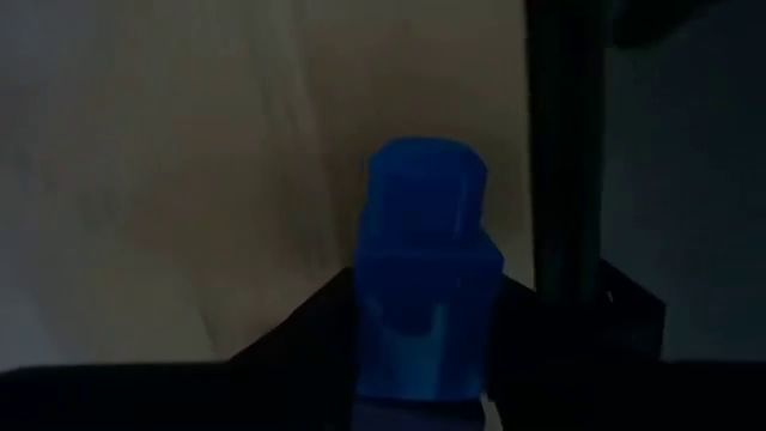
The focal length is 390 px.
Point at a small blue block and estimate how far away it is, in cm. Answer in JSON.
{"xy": [421, 275], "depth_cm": 8.1}
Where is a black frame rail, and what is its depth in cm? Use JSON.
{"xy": [563, 157], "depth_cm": 11.0}
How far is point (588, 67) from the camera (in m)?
0.10
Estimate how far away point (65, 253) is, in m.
0.11
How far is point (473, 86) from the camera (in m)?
0.10
